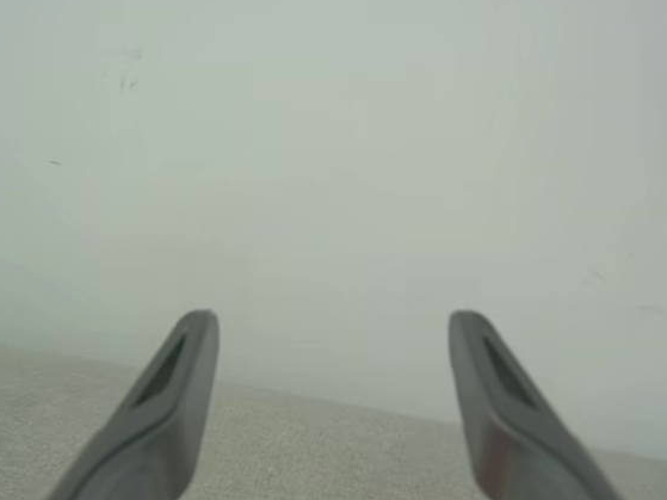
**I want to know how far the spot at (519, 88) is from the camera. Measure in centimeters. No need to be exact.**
Estimated at 54 centimeters.

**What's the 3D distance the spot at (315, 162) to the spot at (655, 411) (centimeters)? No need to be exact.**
It's about 43 centimeters.

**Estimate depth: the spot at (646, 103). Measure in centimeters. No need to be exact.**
The depth is 52 centimeters.

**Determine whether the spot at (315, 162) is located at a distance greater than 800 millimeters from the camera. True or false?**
False

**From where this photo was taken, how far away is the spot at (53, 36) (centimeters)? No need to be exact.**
That's 65 centimeters.

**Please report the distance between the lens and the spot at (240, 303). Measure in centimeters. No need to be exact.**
That's 67 centimeters.

